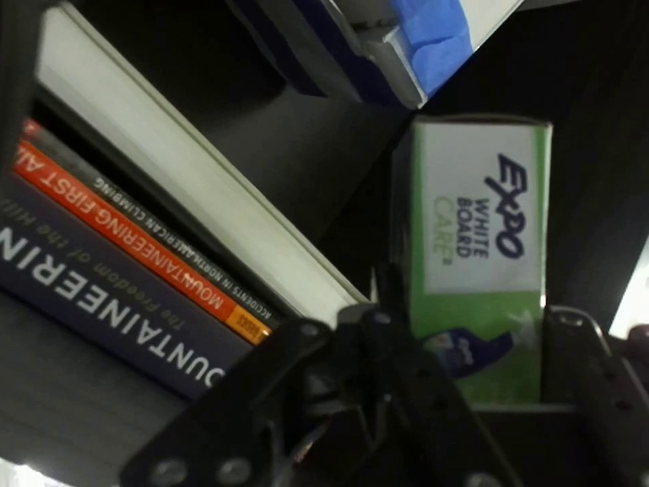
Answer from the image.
[request] Which one is farther, camera-wise: the books located at (124, 233) or the Expo box located at (485, 210)?
A: the Expo box
B: the books
[reply] B
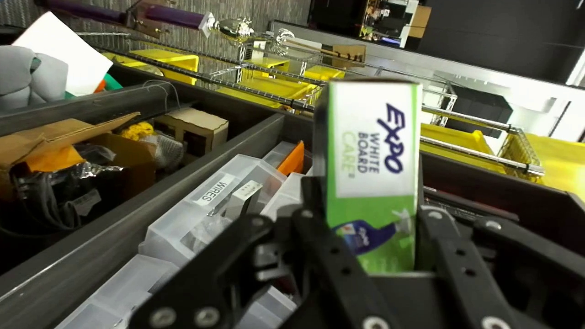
[request] Which one is farther, camera-wise: pixel (483, 113) or pixel (117, 251)?
A: pixel (483, 113)
B: pixel (117, 251)
[reply] A
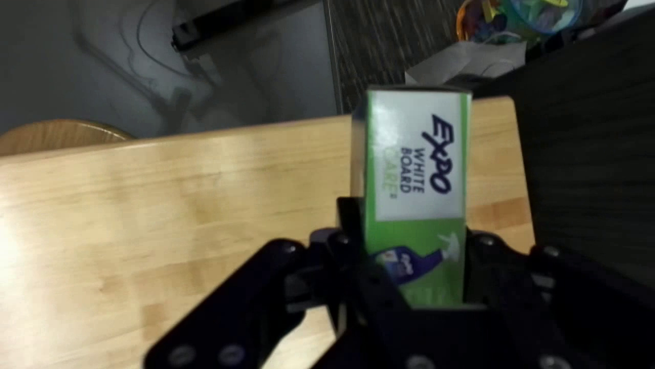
[request] Which one is farther, camera-wise: the dark panel located at (588, 154) or pixel (499, 24)?
A: pixel (499, 24)
B: the dark panel located at (588, 154)
[reply] A
